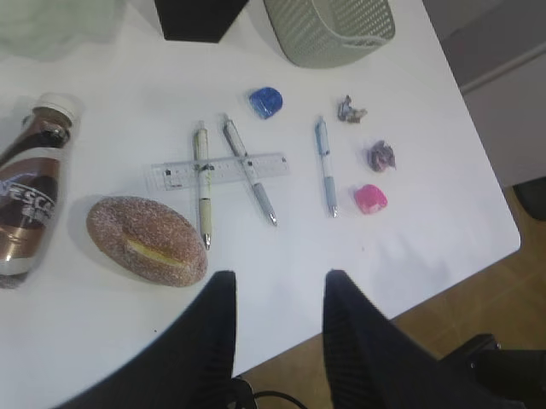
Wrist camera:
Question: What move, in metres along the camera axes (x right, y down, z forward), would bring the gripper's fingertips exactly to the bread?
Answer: (-0.115, 0.003, 0.230)

